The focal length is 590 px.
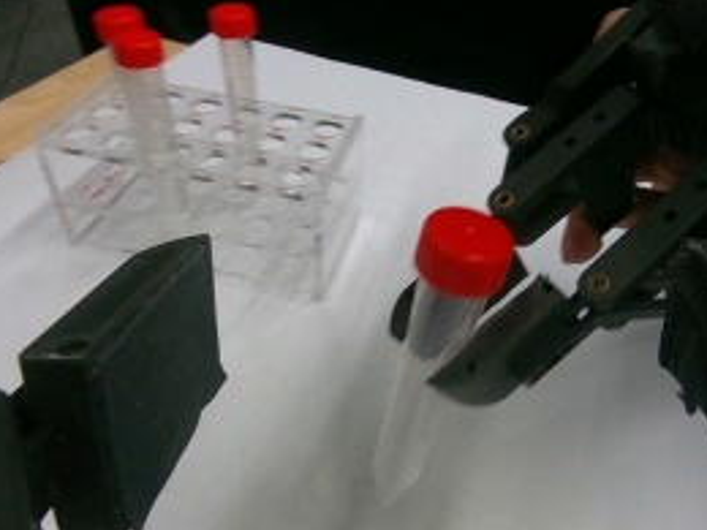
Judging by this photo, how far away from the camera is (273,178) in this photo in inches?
11.58

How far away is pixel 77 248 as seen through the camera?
351 millimetres

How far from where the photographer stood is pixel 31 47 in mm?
1894

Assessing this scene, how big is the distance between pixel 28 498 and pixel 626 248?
12.2 cm

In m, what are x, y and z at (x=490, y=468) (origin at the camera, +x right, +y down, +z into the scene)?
(0.061, 0.089, 0.258)

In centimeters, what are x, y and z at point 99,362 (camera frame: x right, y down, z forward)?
(-3.1, 1.2, 7.3)

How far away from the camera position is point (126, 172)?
0.330 m

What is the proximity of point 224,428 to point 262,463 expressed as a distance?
0.083 ft

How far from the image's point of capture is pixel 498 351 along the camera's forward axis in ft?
0.472

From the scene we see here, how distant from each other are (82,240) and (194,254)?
287mm

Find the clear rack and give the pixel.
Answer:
(221, 169)

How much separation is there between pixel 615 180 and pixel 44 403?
168mm

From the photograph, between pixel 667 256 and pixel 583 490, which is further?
pixel 583 490

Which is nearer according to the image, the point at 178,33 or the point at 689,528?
the point at 689,528

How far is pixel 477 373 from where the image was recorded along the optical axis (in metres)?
0.145

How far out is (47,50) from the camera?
6.161 ft

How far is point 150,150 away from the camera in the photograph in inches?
12.00

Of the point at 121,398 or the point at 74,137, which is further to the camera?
the point at 74,137
